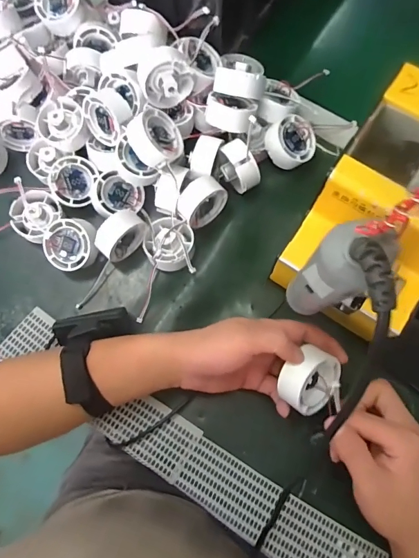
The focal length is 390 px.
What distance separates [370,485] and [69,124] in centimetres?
45.4

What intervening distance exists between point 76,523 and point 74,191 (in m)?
0.321

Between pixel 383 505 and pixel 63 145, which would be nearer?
pixel 383 505

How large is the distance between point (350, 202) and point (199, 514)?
0.367m

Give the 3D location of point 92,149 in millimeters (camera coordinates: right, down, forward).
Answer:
(-132, -146, 438)

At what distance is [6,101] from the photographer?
428 mm

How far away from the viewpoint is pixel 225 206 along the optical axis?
0.433 metres

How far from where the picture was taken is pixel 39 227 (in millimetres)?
426

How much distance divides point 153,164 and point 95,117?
0.324 feet

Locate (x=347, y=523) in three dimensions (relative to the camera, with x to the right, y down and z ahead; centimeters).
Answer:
(12.9, 22.9, 36.3)

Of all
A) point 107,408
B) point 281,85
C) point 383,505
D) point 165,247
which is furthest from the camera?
point 281,85

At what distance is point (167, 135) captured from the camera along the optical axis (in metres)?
0.394

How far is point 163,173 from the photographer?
400mm

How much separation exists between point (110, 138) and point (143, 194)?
0.068m

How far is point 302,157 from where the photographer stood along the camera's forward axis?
1.420 feet

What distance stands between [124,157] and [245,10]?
0.778 ft

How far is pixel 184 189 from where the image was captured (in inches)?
15.77

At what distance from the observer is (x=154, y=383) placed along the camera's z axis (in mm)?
336

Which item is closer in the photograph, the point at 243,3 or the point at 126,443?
the point at 126,443

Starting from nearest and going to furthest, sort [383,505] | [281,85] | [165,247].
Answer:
[383,505]
[165,247]
[281,85]

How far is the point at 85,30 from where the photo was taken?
1.510 feet

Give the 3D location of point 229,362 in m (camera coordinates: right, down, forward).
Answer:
(0.016, 0.067, 0.313)

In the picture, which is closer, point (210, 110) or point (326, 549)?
point (326, 549)
